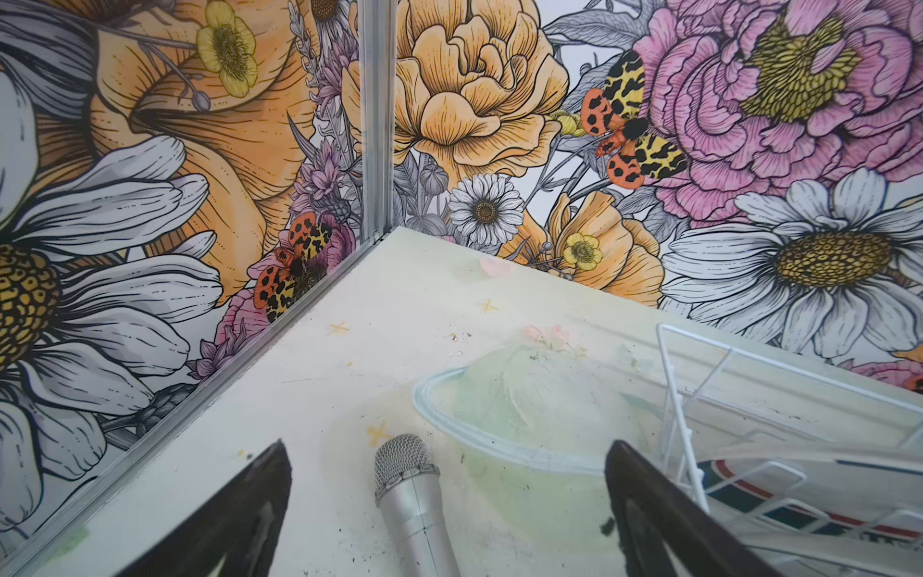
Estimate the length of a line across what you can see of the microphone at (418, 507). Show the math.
Real size ≈ 4.2 cm
Edges: (381, 515), (442, 503)
Size in pixels = √((442 − 381)² + (515 − 503)²) = 62 px
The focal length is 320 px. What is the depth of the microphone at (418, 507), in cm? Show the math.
Distance = focal length × real size / size in pixels = 320 × 4.2 / 62 = 21.7 cm
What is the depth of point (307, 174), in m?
0.422
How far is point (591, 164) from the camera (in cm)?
45.4
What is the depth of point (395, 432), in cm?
29.8
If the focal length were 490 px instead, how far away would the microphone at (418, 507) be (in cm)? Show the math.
Distance = focal length × real size / size in pixels = 490 × 4.2 / 62 = 33.2 cm
